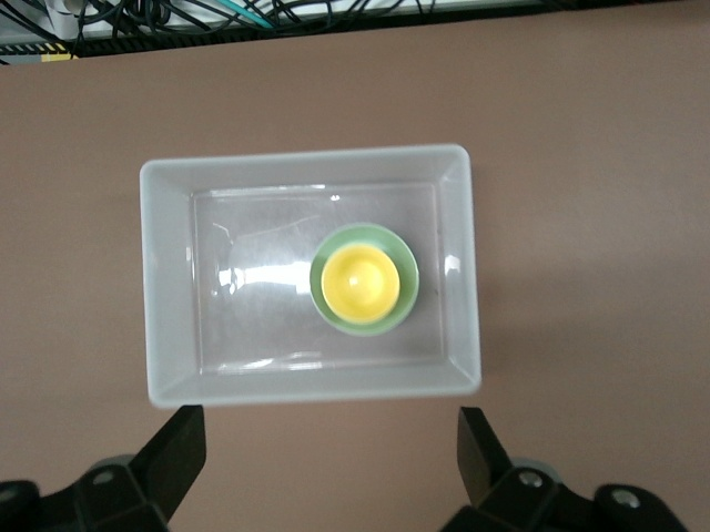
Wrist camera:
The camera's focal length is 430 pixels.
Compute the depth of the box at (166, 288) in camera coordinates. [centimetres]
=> 44.5cm, roughly.
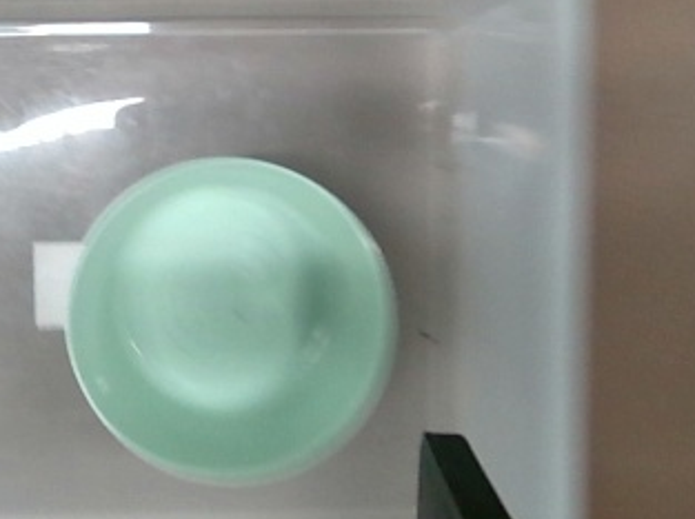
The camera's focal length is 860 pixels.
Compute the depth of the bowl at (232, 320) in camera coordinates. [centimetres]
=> 36.7cm, roughly.
